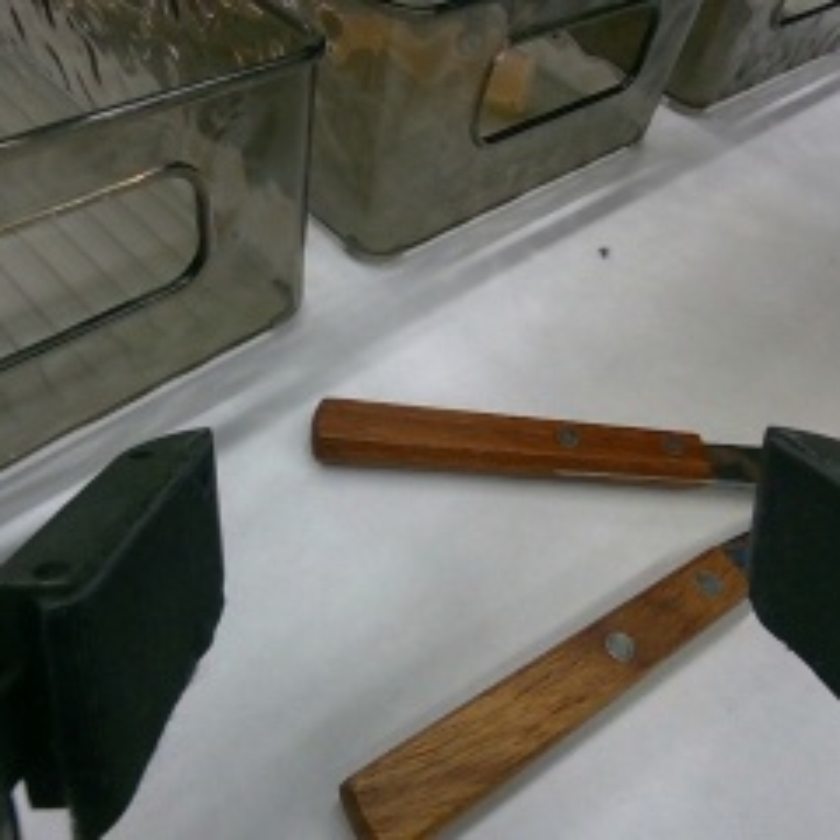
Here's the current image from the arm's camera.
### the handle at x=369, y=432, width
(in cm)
Roughly 1.4 cm.

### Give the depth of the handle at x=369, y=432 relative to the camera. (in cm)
Roughly 18.1 cm.

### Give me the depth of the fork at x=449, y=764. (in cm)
Roughly 13.7 cm.

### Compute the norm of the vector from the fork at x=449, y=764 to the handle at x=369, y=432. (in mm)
Roughly 76 mm.

